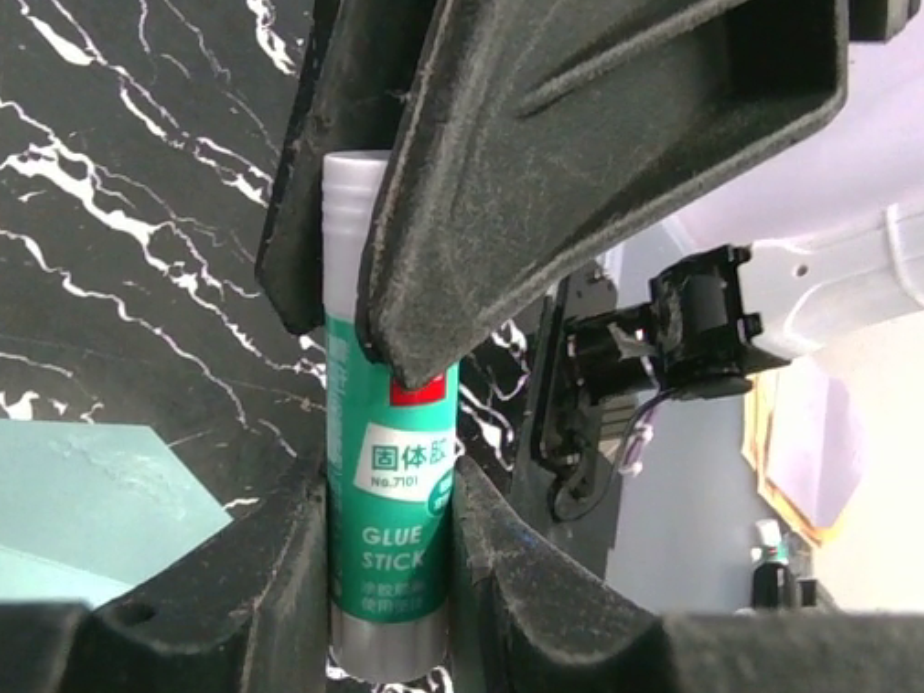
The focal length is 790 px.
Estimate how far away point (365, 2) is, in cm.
10.8
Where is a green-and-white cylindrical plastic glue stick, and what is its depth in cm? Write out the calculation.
Pixel: (390, 421)
Edge pixels: (328, 418), (456, 414)
Size in the image = √((456 − 328)² + (418 − 414)²) = 128 px
True size ≈ 1.9 cm
Depth = focal length × true size / size in the image = 790 × 1.9 / 128 = 11.7 cm
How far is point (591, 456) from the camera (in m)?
0.568
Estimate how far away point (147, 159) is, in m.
0.346
